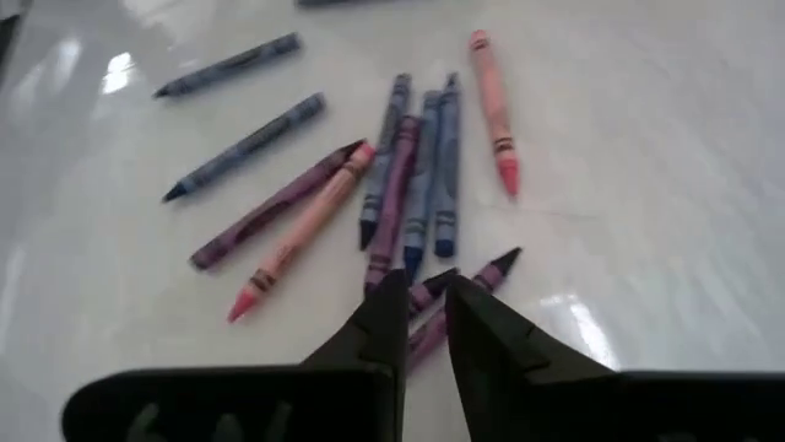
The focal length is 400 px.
| the purple crayon at <317, 176> distance from fingertips (centimetres) | 10 |
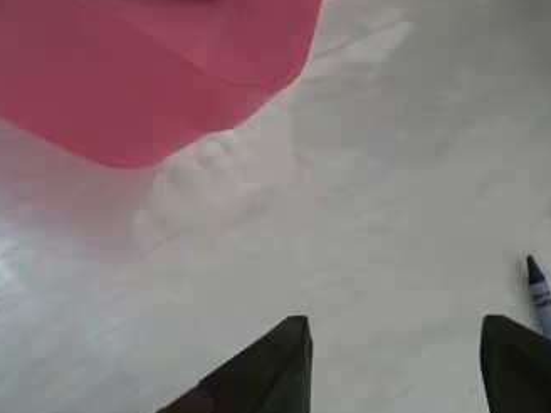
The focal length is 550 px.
| the pink tray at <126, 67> distance from fingertips (centimetres) | 8 |
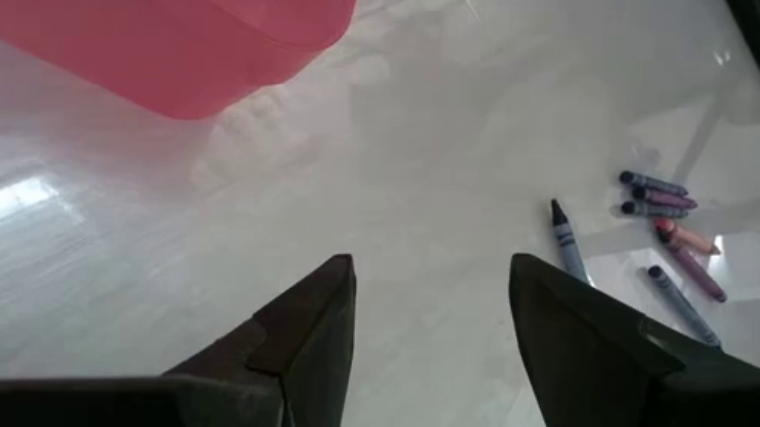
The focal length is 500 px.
| the dark blue crayon at <635, 179> distance from fingertips (centimetres) | 27 |
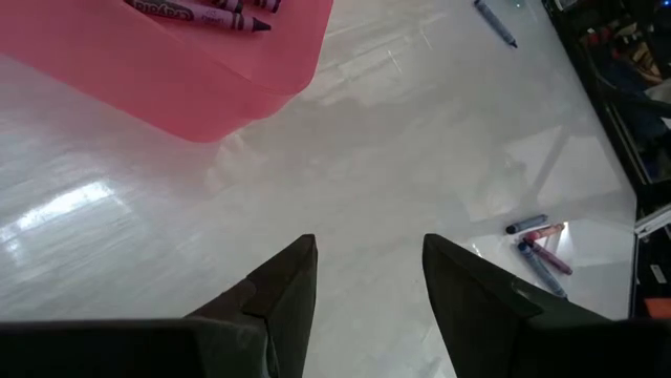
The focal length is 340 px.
| the purple crayon at <220, 19> distance from fingertips (centimetres) | 15 |
